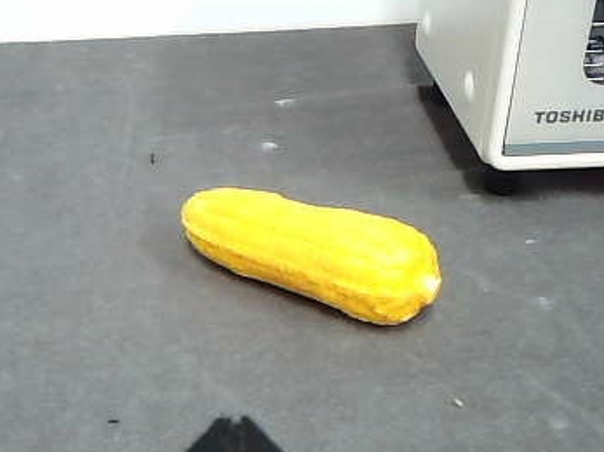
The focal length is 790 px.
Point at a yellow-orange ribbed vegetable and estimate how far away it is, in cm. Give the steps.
Location: (368, 265)
Opposite edges: (296, 290), (324, 208)
Apparent size = sqrt((324 - 296)^2 + (290 - 208)^2) = 87 px
Real size ≈ 3.9 cm
Depth = focal length * real size / apparent size = 790 * 3.9 / 87 = 35.4 cm
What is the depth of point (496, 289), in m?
0.37
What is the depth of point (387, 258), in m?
0.33
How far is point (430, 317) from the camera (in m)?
0.35
